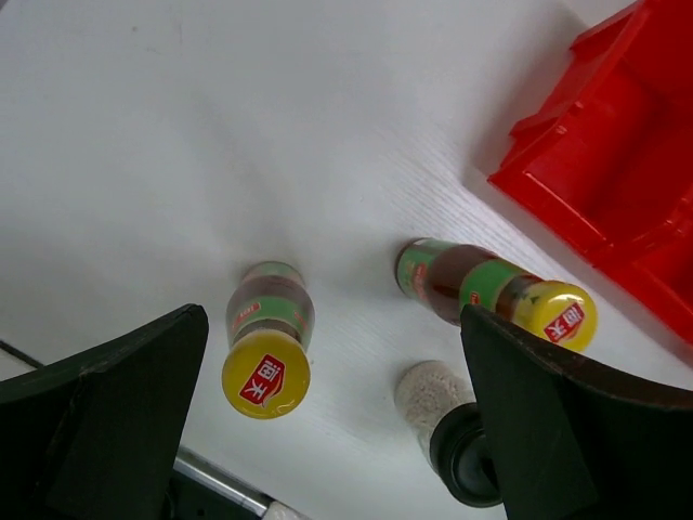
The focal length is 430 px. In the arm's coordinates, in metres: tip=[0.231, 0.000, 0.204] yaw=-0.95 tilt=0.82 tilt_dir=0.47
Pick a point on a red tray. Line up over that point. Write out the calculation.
Red tray: pixel (600, 163)
Where the gripper would land: (303, 267)
Offset right in the picture ≈ 0.260 m
Offset up in the picture ≈ 0.088 m
Picture right, in the arm's axes = (cos(yaw), sin(yaw)) = (cos(-0.95), sin(-0.95)) = (0.582, -0.813)
Picture up, in the arm's axes = (-sin(yaw), cos(yaw)) = (0.813, 0.582)
Move = offset right · picture right + offset up · picture up = 0.260 · (0.582, -0.813) + 0.088 · (0.813, 0.582) = (0.223, -0.160) m
Target = tip + move = (0.231, 0.000) + (0.223, -0.160) = (0.454, -0.160) m
Distance to move = √(0.223² + (-0.160)²) = 0.274 m
Already lined up (within 0.02 m)? 0.274 ≥ 0.02, so no
